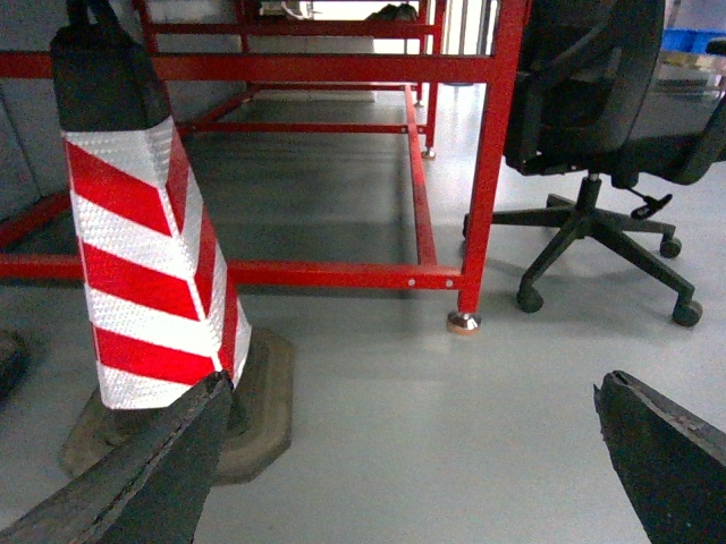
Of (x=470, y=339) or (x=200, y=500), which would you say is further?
(x=470, y=339)

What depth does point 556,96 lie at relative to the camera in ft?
3.34

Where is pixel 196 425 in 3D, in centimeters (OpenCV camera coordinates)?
(-3.3, 2.7, 8.6)

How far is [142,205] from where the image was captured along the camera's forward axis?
23.56 inches

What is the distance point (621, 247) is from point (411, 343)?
61.8 cm

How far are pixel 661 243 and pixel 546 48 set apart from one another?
0.74 m

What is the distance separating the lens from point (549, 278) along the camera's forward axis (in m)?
1.27

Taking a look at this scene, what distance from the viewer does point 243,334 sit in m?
0.84

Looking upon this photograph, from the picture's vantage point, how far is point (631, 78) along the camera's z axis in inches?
34.24

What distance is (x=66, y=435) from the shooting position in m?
0.80

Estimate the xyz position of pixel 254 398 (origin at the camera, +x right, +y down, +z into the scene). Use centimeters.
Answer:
(-21.1, 21.4, 83.5)

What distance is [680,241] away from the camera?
54.39 inches

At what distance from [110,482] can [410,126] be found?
2.28 metres

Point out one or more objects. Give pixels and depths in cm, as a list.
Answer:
- office chair (601, 137): 91.8 cm

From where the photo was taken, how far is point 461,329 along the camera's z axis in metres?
1.06

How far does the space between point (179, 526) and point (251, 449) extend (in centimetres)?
72.2

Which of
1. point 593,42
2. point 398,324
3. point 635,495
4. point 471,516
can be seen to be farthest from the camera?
point 398,324

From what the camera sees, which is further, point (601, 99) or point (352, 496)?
point (601, 99)
